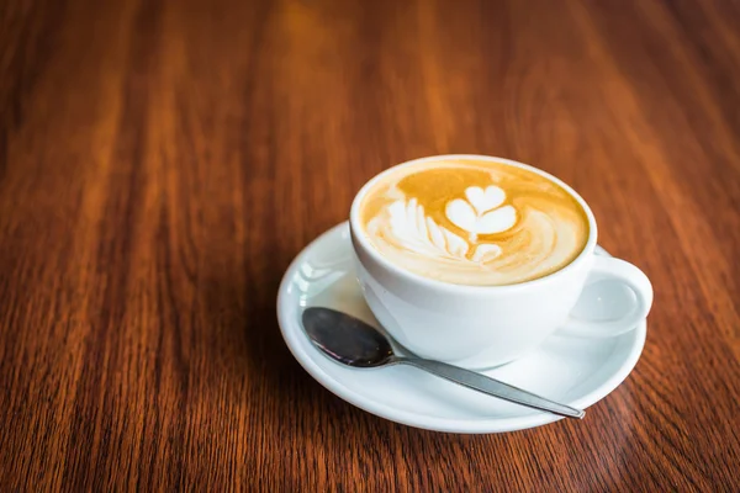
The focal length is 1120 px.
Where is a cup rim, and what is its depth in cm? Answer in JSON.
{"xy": [468, 287], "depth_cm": 41.0}
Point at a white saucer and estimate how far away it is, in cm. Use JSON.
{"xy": [426, 390], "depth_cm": 43.9}
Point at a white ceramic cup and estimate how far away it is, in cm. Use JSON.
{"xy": [497, 306], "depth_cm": 41.4}
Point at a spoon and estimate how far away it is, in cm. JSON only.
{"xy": [380, 354], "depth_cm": 44.9}
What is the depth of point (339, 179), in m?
0.588
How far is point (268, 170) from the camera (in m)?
0.597
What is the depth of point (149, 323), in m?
0.484
